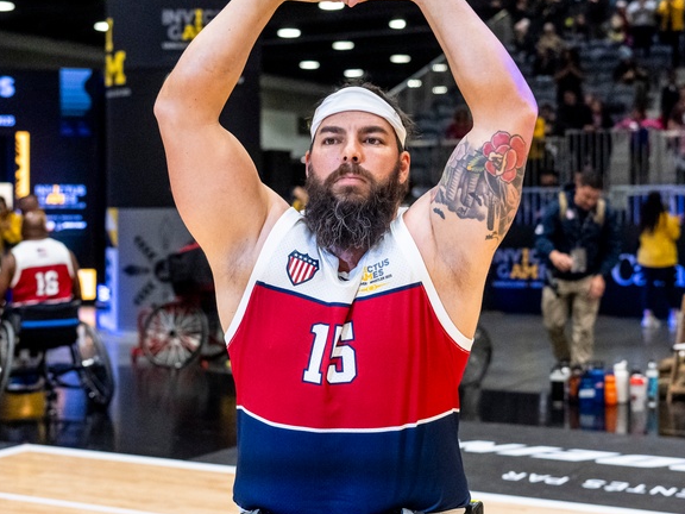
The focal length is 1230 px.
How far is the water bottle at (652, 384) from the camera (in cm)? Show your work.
Edge pixels: (652, 360), (652, 408)
Real size ≈ 34.7 cm
Apparent size = 408 - 360 = 48 px
Distance from the camera = focal length · real size / apparent size = 1230 · 34.7 / 48 = 889.2 cm
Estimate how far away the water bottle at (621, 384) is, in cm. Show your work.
Edge pixels: (619, 360), (625, 403)
Real size ≈ 31.9 cm
Apparent size = √((625 - 619)² + (403 - 360)²) = 43 px
Distance from the camera = focal length · real size / apparent size = 1230 · 31.9 / 43 = 912.5 cm
